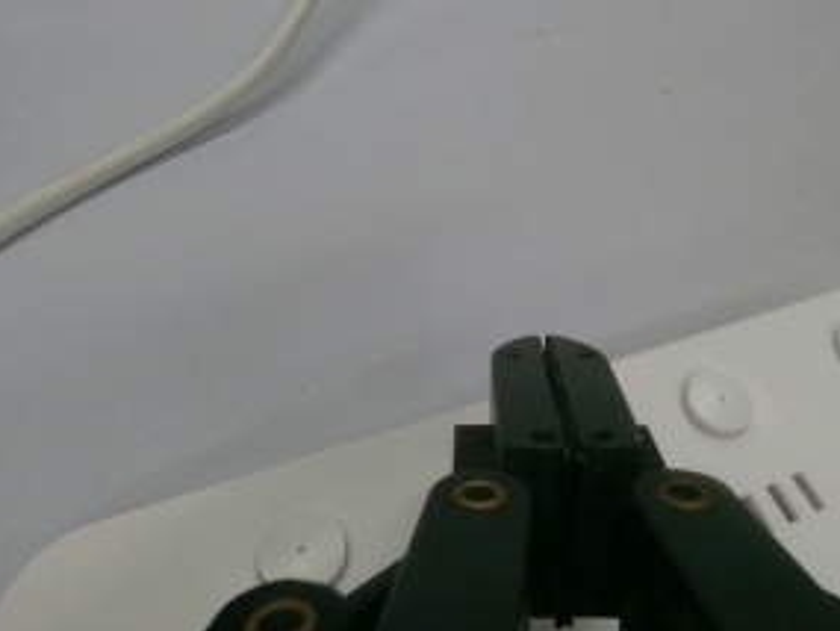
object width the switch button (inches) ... 0.6
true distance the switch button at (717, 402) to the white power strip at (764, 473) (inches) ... 0.6
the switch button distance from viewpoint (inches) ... 5.0
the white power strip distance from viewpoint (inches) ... 4.8
